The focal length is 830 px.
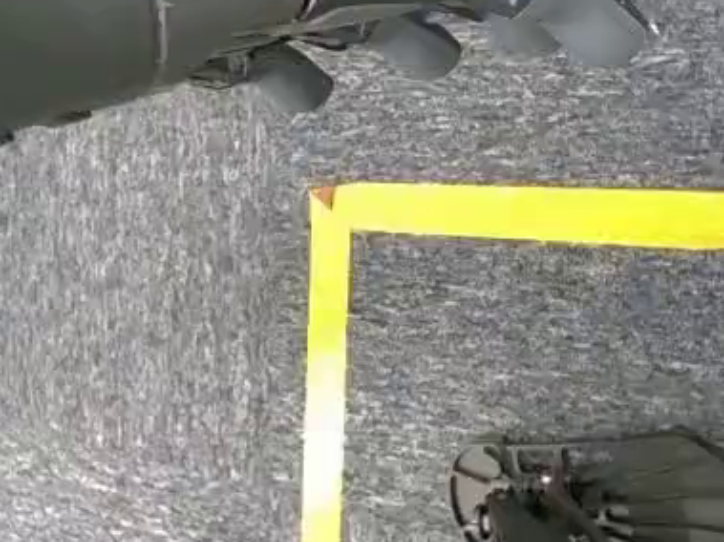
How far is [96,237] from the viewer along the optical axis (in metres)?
0.989

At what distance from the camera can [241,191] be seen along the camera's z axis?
0.862 m

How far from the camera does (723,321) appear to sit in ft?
2.021

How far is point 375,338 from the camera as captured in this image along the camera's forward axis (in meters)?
0.790

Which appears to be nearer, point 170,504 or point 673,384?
point 673,384

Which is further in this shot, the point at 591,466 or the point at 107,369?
the point at 107,369

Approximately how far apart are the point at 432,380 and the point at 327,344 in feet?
0.391

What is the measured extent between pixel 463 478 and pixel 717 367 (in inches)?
9.60

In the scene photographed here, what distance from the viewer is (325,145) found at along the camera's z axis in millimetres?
800

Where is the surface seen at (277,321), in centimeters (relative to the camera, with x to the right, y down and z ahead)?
(-8.5, 5.2, 85.3)

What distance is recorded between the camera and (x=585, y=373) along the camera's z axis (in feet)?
2.234

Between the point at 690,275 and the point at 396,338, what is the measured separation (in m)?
0.277

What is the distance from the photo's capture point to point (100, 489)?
3.367ft

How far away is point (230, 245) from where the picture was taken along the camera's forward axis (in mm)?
877

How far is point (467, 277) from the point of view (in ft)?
2.398

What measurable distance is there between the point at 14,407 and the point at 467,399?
65.6 centimetres

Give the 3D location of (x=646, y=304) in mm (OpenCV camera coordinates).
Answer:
(229, 27, 647)

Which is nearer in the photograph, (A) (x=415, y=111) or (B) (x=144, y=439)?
(A) (x=415, y=111)

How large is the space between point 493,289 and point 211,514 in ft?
1.428

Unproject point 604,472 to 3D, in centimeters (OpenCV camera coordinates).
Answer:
(19.7, 16.4, 65.7)

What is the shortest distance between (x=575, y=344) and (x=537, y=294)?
5.3cm
